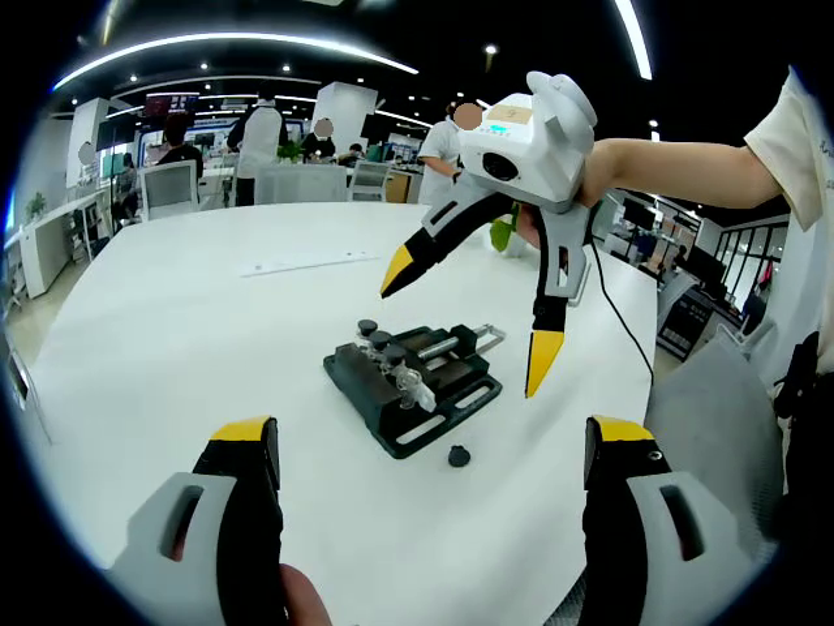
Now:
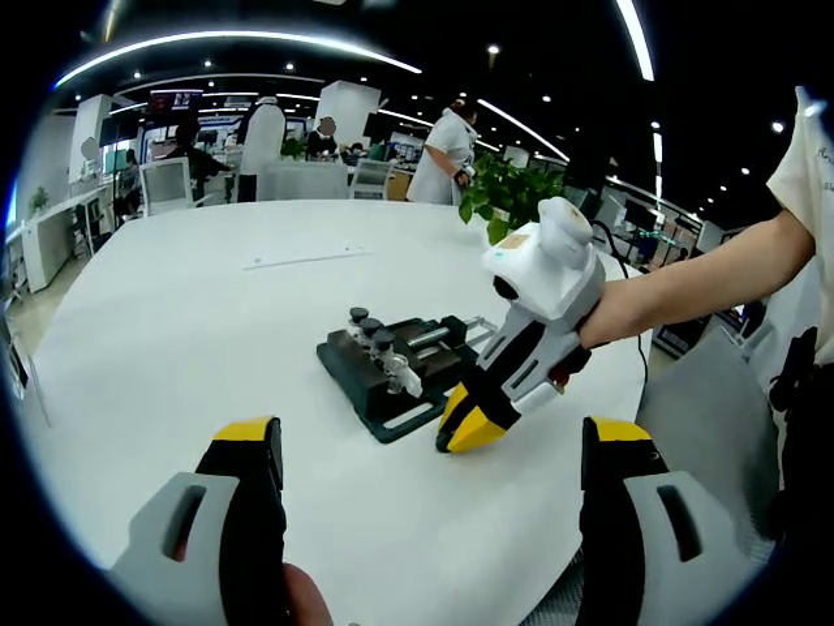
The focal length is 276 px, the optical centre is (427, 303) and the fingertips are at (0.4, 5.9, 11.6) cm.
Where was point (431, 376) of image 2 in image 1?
[444, 388]
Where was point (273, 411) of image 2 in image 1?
[269, 413]
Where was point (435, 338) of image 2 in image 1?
[446, 349]
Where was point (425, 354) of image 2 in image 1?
[435, 365]
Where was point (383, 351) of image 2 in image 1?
[395, 366]
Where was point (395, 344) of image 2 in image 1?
[406, 359]
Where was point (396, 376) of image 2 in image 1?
[409, 391]
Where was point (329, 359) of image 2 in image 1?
[337, 373]
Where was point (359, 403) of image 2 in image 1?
[370, 419]
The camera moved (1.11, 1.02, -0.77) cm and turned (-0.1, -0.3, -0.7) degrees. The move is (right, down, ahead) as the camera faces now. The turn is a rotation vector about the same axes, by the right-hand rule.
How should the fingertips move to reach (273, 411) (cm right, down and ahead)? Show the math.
Same point in image 1: (269, 413)
Lens distortion: too large to triangulate
Depth ≈ 20.4 cm
Right of the camera ≈ -13.8 cm
Down from the camera ≈ 9.7 cm
Offset = (right, down, depth) - fingertips = (-13.8, 9.7, 20.4) - (0.4, 5.9, 11.6) = (-14.2, 3.8, 8.8) cm
Between the fingers? no
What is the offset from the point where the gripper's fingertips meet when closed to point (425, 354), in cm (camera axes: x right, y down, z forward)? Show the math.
Same point in image 1: (435, 365)
Lens distortion: small
Corrected for the turn = (435, 365) rotated by (0.1, 0.3, 0.7) degrees = (436, 365)
Parallax in x = 436 - 425 = 11 px
Pixels from centre = 436 - 427 = 9 px
Depth = (focal length · move right - pixels from centre · move ahead) / parallax = (276 · 1.11 - 9 · (-0.77)) / 11 = (306.36 - (-6.93)) / 11 = 313.29 / 11 = 28.5 cm
Right of the camera = (x - centre x) · depth / focal length = (425 - 427) · 28.5 / 276 = -0.2 cm
Down from the camera = (y - centre y) · depth / focal length = (354 - 303) · 28.5 / 276 = 5.3 cm
Offset = (right, down, depth) - fingertips = (-0.2, 5.3, 28.5) - (0.4, 5.9, 11.6) = (-0.6, -0.6, 16.9) cm
Between the fingers? no
